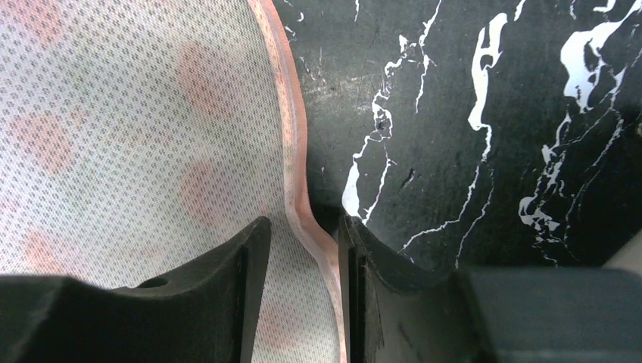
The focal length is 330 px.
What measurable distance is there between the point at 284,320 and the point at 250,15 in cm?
14.2

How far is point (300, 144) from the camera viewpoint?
0.467 ft

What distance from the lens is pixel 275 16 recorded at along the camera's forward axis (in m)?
0.13

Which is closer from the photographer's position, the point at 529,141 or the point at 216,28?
the point at 216,28

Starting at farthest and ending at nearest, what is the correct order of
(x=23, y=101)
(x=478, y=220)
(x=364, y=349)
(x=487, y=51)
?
(x=478, y=220) → (x=487, y=51) → (x=23, y=101) → (x=364, y=349)

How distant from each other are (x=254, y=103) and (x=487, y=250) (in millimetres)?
144

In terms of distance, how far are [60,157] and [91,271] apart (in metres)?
0.05

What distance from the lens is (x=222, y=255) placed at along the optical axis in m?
0.09

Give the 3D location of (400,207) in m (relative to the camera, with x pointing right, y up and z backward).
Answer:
(0.039, -0.011, -0.162)

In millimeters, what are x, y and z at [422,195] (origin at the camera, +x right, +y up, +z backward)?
(50, -5, -163)

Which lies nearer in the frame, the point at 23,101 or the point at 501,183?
the point at 23,101

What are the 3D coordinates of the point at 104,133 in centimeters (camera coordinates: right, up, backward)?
(-8.7, 2.1, -13.0)

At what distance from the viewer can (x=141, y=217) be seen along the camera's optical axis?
0.14 m

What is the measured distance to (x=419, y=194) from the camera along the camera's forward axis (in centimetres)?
16.2

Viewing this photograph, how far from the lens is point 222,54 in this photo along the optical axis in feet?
0.43

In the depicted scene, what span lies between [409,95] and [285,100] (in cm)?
5.6

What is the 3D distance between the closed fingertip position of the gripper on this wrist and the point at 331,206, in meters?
0.02

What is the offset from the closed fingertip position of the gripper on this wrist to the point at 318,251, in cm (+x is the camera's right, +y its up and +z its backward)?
(0.7, -1.4, -0.6)

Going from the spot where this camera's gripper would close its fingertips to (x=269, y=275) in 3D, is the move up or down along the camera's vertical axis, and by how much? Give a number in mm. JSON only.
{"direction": "down", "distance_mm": 27}

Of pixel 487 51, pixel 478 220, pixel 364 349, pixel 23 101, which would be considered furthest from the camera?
pixel 478 220

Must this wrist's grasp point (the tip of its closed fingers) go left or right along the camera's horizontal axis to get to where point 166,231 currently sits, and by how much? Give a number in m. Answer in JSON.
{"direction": "left", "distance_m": 0.061}

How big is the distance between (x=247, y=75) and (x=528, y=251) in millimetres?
175

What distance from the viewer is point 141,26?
0.12 metres

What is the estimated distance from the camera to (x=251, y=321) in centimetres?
11.8

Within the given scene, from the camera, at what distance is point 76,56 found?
0.12 metres

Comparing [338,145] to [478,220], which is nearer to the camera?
[338,145]

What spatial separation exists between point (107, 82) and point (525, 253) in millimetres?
220
